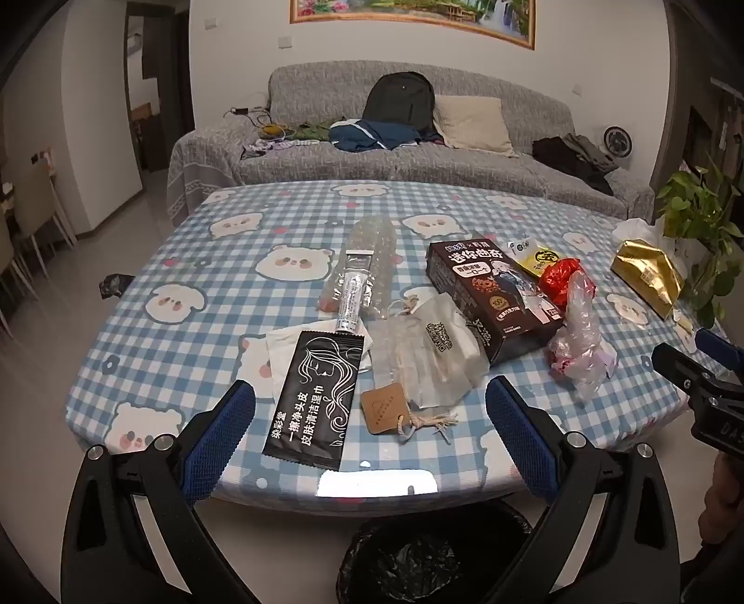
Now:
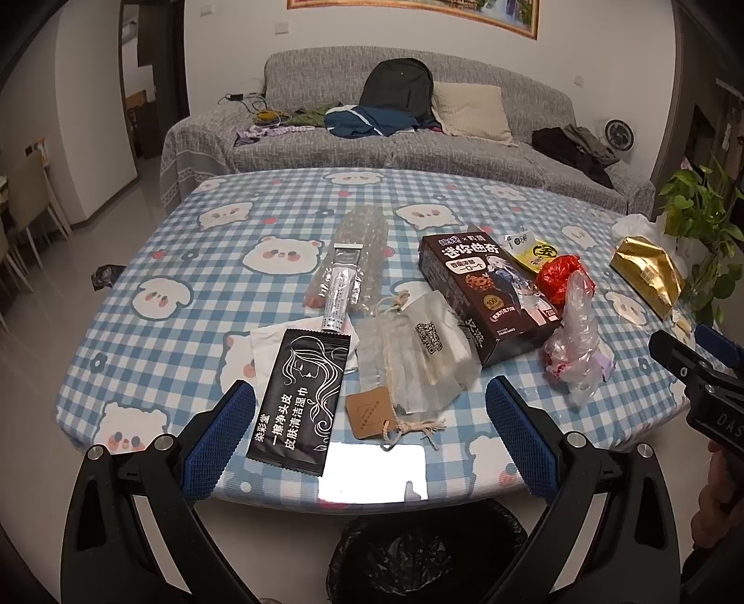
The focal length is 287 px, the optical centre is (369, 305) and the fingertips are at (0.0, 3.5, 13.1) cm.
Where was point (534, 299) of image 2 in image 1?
[538, 300]
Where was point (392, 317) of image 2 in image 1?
[403, 319]
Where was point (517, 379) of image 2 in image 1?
[524, 376]
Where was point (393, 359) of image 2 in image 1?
[405, 358]
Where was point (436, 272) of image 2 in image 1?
[444, 277]
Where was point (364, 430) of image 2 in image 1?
[379, 425]
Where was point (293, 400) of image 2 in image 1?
[309, 397]
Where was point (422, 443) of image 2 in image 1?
[435, 437]
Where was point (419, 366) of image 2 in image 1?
[431, 363]
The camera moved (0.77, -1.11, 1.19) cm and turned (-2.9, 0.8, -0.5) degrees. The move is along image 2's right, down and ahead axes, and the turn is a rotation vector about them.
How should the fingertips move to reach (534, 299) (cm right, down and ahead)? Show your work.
Match in image 1: (538, 300)
Lens distortion: large, but it has little effect on this depth
Without the rotation = (538, 300) rotated by (2.9, -0.8, 0.5) degrees = (533, 287)
Disparity in y = 287 - 299 = -12 px
Pixels from centre = 287 - 305 = -18 px
Depth = (focal length * move down - pixels from centre * move ahead) / disparity = (287 * (-1.11) - (-18) * 1.19) / (-12) = (-318.57 - (-21.42)) / (-12) = -297.15 / (-12) = 24.8 cm
Right of the camera ≈ 16.2 cm
Down from the camera ≈ -0.5 cm
Offset = (right, down, depth) - fingertips = (16.2, -0.5, 24.8) - (0.0, 3.5, 13.1) = (16.2, -4.0, 11.7) cm
Between the fingers? no
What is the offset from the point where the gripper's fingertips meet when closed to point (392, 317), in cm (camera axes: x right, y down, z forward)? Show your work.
Match in image 1: (403, 319)
Lens distortion: small
Without the rotation = (403, 319) rotated by (2.9, -0.8, 0.5) degrees = (399, 305)
Disparity in y = 305 - 317 = -12 px
Pixels from centre = 305 - 305 = 0 px
Depth = (focal length * move down - pixels from centre * move ahead) / disparity = (287 * (-1.11) - 0 * 1.19) / (-12) = (-318.57 - 0) / (-12) = -318.57 / (-12) = 26.5 cm
Right of the camera = (x - centre x) * depth / focal length = (392 - 369) * 26.5 / 287 = 2.1 cm
Down from the camera = (y - centre y) * depth / focal length = (317 - 305) * 26.5 / 287 = 1.1 cm
Offset = (right, down, depth) - fingertips = (2.1, 1.1, 26.5) - (0.0, 3.5, 13.1) = (2.1, -2.4, 13.4) cm
Between the fingers? no
